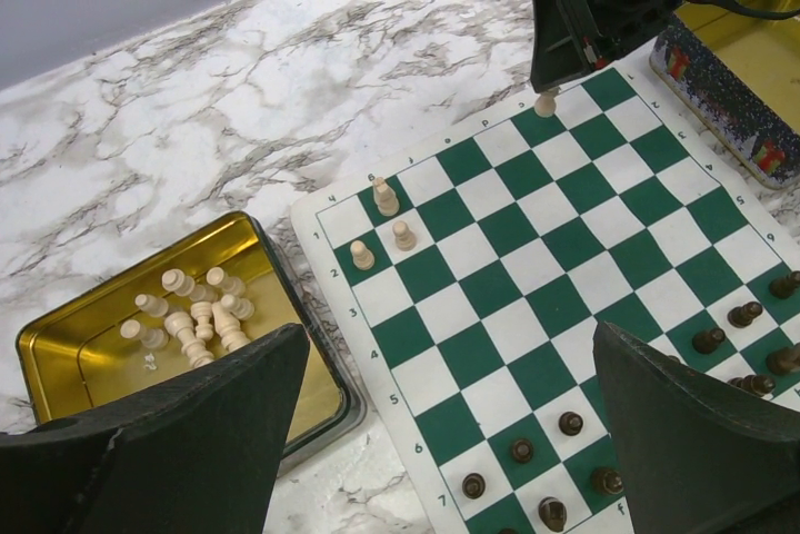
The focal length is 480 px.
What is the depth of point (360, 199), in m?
0.40
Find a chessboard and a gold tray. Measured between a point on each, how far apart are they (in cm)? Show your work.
Chessboard: pixel (545, 225), depth ≈ 38.3 cm
Gold tray: pixel (86, 367), depth ≈ 35.7 cm
Gap across the image ≈ 36.4 cm
Depth gap = 38.3 − 35.7 = 2.6 cm
Straight-line distance = √(gap across the image² + depth gap²) = √(36.4² + 2.6²) = 36.5 cm
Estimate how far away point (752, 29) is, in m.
0.44
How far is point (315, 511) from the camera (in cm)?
31.7
